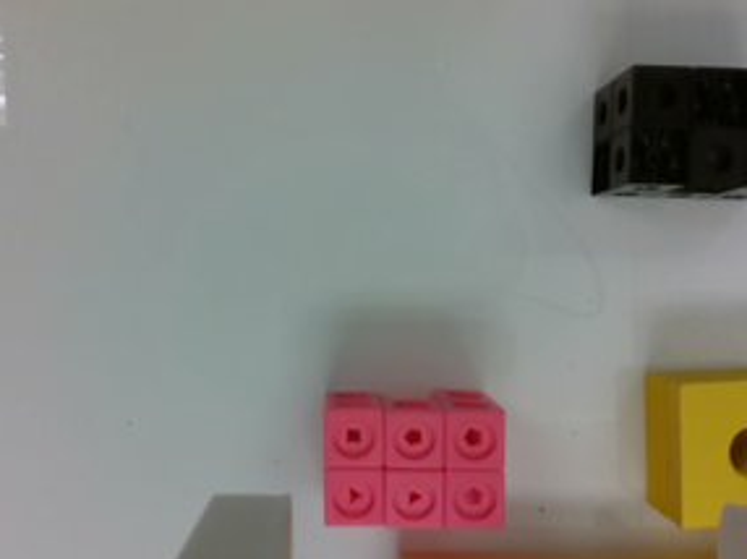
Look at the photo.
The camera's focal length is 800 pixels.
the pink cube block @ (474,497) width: 1.9 centimeters
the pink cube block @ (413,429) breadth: 1.9 centimeters
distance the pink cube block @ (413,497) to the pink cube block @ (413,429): 2.2 centimeters
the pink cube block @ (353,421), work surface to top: 3.8 centimeters
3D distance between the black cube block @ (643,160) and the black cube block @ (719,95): 3.2 centimeters
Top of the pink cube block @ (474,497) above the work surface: 3.8 centimeters
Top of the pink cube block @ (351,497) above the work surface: 3.8 centimeters
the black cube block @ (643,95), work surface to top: 3.6 centimeters
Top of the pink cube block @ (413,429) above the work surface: 3.8 centimeters
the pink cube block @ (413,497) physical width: 1.9 centimeters
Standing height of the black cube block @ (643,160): 3.6 centimeters
